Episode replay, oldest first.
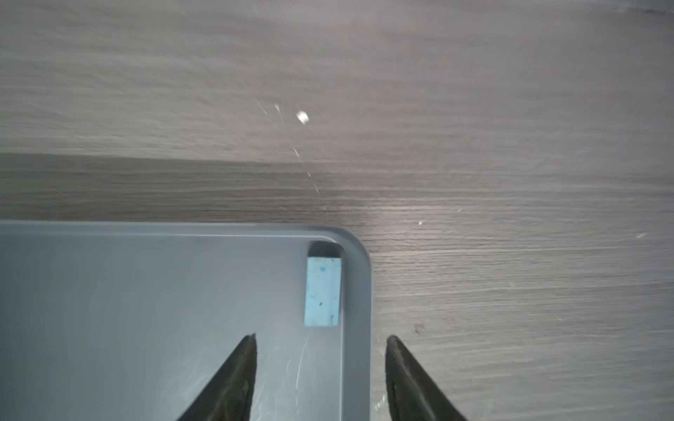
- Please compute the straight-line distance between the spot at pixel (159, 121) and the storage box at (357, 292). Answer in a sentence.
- They're about 0.177 metres apart.
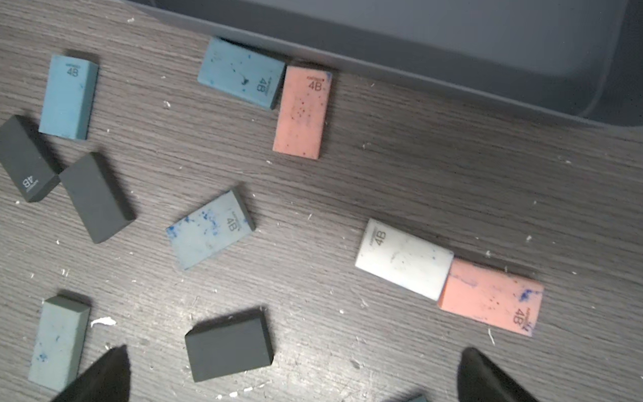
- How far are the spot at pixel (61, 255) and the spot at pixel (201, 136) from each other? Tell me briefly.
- Just about 0.113 metres.
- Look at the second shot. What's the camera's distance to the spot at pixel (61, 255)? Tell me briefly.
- Roughly 0.205 metres.
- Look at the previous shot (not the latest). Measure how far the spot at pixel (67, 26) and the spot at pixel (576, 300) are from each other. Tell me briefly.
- ~0.421 metres
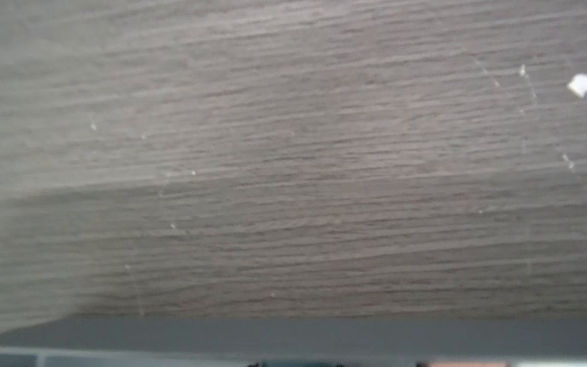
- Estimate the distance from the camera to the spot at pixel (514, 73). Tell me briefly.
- Roughly 0.102 metres.
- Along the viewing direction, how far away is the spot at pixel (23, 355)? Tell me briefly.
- Maybe 0.113 metres.
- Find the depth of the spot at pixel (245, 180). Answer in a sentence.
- It's 0.112 metres away.
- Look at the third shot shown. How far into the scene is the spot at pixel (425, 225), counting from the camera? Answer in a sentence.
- The camera is 0.102 metres from the spot at pixel (425, 225).
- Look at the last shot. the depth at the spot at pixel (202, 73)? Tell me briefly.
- About 0.116 metres.
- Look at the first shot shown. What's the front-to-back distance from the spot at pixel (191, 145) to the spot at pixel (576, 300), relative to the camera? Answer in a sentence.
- I'd say 0.030 metres.
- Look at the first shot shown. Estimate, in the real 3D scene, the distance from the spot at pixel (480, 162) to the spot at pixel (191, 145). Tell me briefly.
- Close to 0.217 metres.
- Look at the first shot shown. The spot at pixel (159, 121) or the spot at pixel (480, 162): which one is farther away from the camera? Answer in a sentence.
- The spot at pixel (480, 162) is the farther one.
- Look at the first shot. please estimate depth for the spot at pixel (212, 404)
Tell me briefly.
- 0.065 metres or so.
